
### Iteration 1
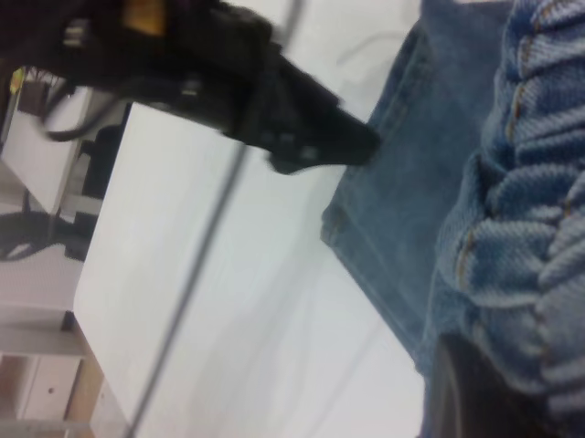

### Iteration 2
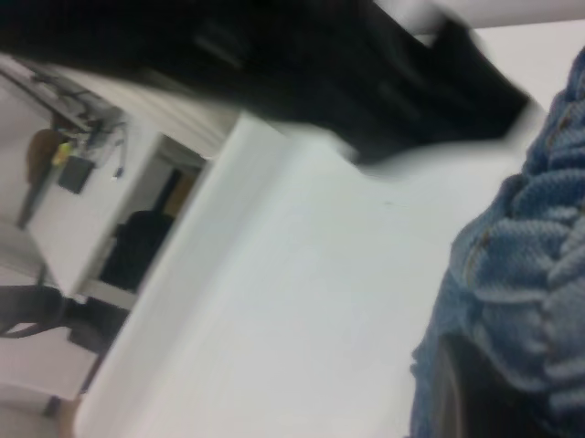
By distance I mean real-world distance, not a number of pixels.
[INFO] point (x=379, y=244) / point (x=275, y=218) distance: 6.8 inches
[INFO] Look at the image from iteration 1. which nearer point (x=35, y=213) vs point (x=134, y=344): point (x=134, y=344)
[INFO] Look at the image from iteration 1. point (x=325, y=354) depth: 16.2 inches
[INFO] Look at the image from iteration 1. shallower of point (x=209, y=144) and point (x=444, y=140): point (x=444, y=140)
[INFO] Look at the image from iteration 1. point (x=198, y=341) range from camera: 22.2 inches
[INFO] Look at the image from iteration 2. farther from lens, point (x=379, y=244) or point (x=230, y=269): point (x=230, y=269)
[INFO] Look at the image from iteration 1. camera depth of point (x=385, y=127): 15.5 inches
